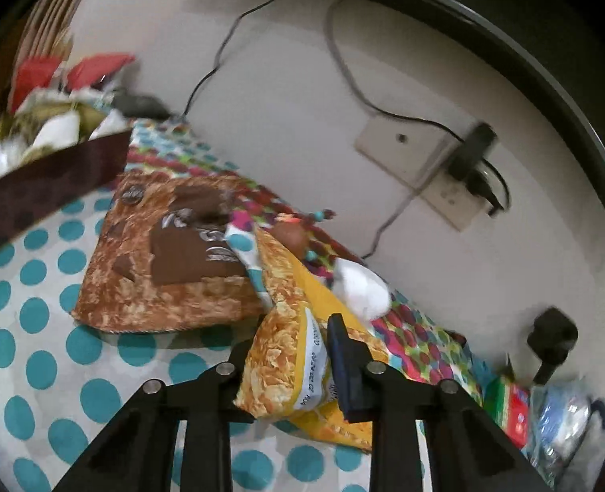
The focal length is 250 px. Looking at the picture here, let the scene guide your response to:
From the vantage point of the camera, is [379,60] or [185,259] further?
[379,60]

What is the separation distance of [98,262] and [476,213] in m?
0.37

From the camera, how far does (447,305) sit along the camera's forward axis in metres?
0.30

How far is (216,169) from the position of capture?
32.2 centimetres

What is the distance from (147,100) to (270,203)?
35.2 cm

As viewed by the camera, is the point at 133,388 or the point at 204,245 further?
the point at 204,245

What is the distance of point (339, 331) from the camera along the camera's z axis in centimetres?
10.2

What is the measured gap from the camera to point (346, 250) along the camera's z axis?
0.33 m

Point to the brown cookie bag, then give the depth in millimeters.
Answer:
[169, 263], 124 millimeters

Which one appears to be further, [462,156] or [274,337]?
[462,156]

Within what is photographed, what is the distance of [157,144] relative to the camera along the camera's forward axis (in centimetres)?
29.4

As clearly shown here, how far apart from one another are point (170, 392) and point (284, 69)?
381 millimetres

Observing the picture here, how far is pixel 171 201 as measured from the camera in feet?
0.51

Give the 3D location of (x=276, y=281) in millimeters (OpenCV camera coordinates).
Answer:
(-12, 16, 113)

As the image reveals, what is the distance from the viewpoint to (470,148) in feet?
0.63

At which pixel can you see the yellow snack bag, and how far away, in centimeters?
(297,347), 8.7 centimeters

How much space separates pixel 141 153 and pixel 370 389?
0.35 m

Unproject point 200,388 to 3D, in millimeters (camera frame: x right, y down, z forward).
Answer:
(-33, 45, 64)

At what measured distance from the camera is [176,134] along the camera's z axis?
34.3 centimetres
